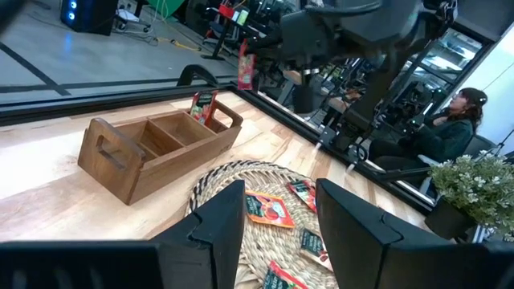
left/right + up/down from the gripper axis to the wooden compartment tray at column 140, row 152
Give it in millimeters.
It's 127 millimeters left and 37 millimeters down.
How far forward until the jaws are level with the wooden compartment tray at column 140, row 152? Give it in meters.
Roughly 0.141 meters.
